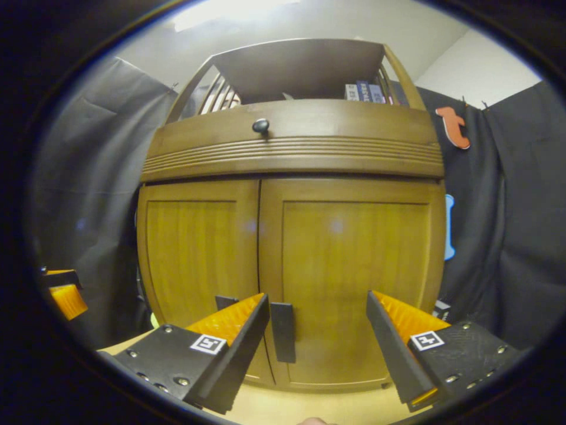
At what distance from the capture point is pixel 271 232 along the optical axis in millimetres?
266

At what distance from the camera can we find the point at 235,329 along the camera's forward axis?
0.307ft

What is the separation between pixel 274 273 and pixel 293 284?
0.109ft

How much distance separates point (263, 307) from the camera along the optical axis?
135mm

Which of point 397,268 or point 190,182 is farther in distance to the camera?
point 190,182

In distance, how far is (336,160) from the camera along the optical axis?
0.247m

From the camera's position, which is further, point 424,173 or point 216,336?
point 424,173

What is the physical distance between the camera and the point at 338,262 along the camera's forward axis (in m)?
0.247

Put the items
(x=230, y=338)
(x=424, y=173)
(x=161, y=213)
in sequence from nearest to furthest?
(x=230, y=338)
(x=424, y=173)
(x=161, y=213)

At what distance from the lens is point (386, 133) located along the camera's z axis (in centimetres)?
23.9

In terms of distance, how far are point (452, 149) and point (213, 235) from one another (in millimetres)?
1181

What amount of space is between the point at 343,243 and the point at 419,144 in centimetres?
22.0

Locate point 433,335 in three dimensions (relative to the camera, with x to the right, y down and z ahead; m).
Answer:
(0.073, 0.074, 0.053)

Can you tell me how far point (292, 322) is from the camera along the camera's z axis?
246mm

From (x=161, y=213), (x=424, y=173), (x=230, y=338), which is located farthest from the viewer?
(x=161, y=213)

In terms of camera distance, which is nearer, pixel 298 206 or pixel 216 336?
pixel 216 336

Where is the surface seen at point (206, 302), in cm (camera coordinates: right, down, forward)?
(-14.2, 17.4, 28.0)

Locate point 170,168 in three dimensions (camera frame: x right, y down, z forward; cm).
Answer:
(-22.0, -9.4, 30.7)

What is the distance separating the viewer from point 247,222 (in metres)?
0.273

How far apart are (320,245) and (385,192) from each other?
127 mm

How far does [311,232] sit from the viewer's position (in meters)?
0.257

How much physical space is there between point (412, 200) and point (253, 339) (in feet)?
0.905

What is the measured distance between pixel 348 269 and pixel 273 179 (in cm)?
18.2
